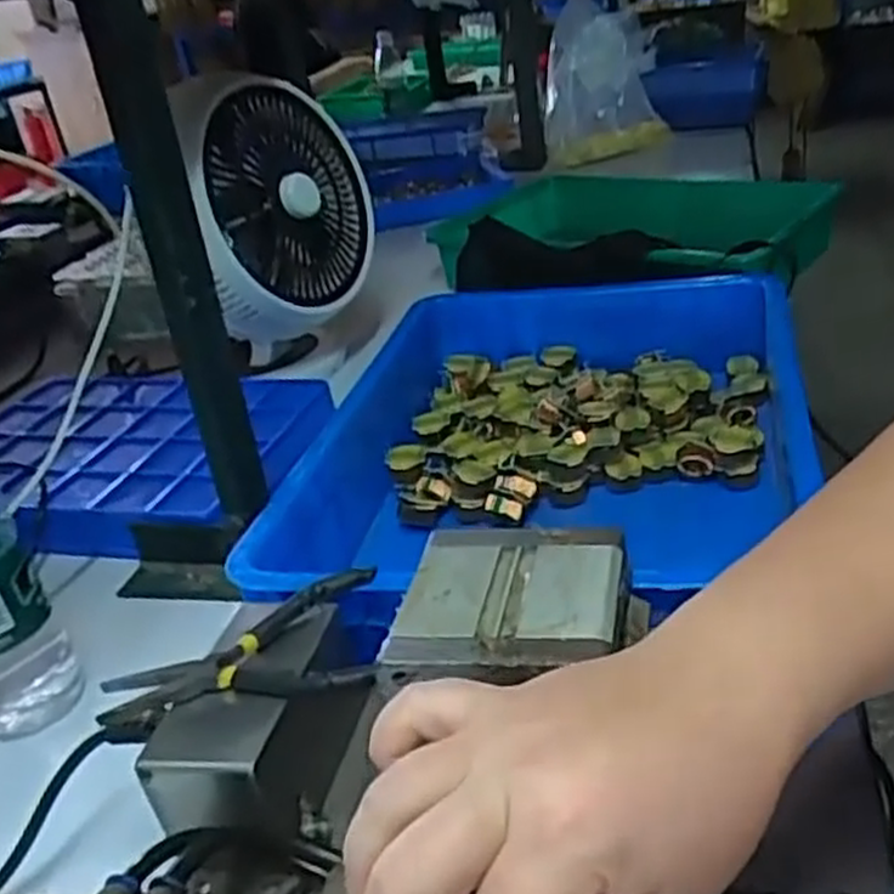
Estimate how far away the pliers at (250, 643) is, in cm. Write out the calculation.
Opposite edges: (114, 692), (374, 569)
True size across the line of sight ≈ 13.1 cm
Size in the image = sqrt((374 - 114)^2 + (692 - 569)^2) = 288 px
Focal length ≈ 910 px
Distance from the camera = focal length * true size / size in the image = 910 * 13.1 / 288 = 41.4 cm
